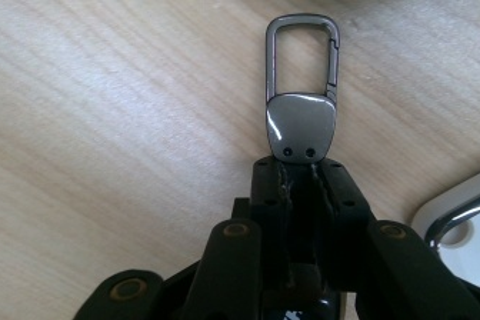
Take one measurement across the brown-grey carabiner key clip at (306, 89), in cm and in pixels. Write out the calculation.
True size ~ 2.1 cm
Opposite edges: (266, 89), (336, 89)
Size in pixels = 336 - 266 = 70 px
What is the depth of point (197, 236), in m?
0.11
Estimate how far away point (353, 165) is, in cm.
10.6
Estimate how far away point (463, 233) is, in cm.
10.3
